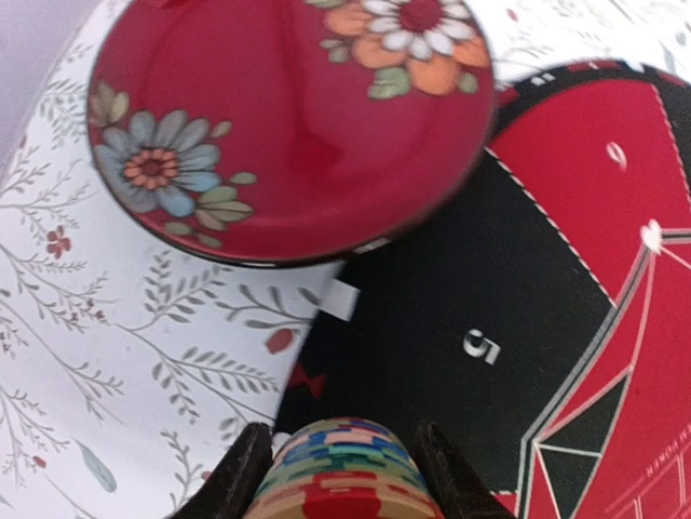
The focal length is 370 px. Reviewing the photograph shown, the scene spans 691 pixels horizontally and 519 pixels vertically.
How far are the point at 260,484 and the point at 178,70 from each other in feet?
0.468

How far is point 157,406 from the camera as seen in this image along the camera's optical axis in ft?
0.379

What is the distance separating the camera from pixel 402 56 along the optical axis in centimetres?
13.0

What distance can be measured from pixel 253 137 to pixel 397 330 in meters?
0.084

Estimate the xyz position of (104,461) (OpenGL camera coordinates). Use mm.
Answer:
(-96, -83, -110)

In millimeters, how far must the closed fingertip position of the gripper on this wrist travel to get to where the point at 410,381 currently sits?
36

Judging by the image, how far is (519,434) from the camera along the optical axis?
0.392 feet

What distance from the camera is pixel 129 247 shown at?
0.403 feet

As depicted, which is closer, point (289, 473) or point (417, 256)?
point (289, 473)

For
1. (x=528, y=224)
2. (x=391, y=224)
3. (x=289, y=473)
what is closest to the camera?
(x=289, y=473)

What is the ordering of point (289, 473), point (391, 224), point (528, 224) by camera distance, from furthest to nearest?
point (528, 224)
point (391, 224)
point (289, 473)

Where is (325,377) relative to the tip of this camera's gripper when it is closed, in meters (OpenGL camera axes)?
(-0.006, 0.011, -0.025)

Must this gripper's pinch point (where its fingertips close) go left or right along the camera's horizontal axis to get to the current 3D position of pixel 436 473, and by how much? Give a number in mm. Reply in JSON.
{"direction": "right", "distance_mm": 19}

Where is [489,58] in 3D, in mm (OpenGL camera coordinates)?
(56, 75, -120)

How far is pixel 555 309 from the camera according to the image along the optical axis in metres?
0.127

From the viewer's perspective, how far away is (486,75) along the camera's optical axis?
0.120 metres

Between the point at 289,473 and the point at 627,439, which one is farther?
the point at 627,439

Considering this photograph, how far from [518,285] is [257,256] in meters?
0.094

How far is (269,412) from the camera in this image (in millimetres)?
118

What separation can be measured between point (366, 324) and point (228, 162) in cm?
7.3

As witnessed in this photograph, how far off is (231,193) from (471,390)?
0.109 metres

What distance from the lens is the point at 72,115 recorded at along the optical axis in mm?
128

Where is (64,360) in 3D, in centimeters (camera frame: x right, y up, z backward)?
(-11.2, -4.3, -11.5)

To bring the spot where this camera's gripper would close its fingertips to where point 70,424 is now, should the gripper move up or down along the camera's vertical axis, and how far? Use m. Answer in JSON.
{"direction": "down", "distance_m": 0.018}

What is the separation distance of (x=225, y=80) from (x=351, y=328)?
0.338 feet

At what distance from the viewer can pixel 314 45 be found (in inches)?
5.12

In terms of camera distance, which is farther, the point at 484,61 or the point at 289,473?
the point at 484,61
